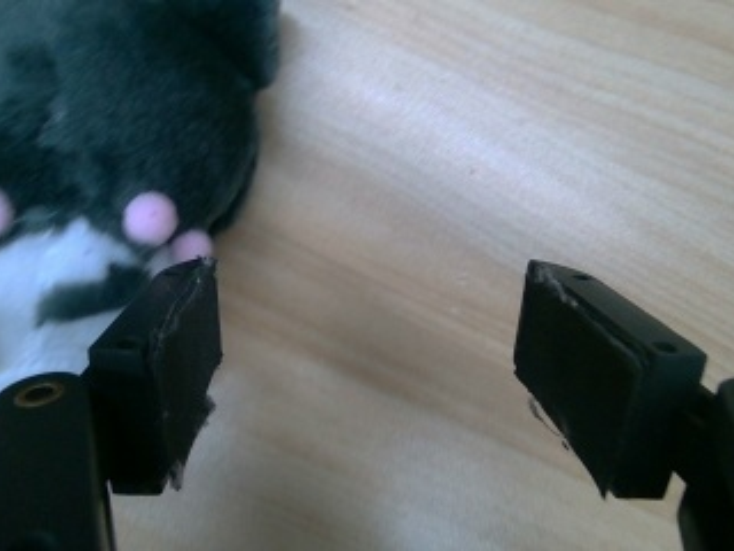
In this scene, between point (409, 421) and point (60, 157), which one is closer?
point (60, 157)

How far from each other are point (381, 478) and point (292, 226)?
0.251 ft

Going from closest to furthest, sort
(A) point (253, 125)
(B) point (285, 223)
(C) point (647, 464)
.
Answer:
(C) point (647, 464) < (A) point (253, 125) < (B) point (285, 223)

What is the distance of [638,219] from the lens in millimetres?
156

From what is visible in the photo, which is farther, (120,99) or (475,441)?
(475,441)

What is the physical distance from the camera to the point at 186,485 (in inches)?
5.33

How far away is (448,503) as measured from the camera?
0.478ft

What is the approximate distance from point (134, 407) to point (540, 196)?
12.6 centimetres

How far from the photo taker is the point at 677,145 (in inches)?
6.24

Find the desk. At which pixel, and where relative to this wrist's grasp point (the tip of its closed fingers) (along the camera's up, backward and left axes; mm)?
(485, 138), offset (47, -37, -35)

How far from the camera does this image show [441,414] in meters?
0.146

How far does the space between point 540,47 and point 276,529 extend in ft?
0.525

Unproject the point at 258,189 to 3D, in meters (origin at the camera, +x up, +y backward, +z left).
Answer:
(0.024, -0.140, 0.031)

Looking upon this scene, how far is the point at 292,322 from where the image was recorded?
0.140 meters

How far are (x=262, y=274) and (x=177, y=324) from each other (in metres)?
0.067

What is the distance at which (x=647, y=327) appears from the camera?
76 mm

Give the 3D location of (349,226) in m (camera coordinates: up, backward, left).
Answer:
(0.014, -0.143, 0.005)

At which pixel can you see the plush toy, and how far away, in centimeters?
(79,138), 8.9 centimeters

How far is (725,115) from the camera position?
6.33 inches
